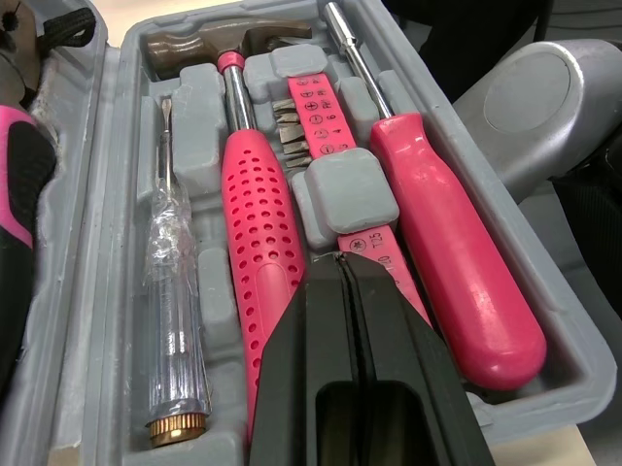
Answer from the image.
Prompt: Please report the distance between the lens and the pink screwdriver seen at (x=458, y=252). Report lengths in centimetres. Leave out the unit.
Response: 9.9

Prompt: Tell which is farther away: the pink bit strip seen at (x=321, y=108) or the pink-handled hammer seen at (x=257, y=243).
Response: pink bit strip

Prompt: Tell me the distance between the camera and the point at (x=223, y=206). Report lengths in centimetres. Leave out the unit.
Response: 12.3

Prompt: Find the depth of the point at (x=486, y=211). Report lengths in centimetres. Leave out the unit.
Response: 11.1

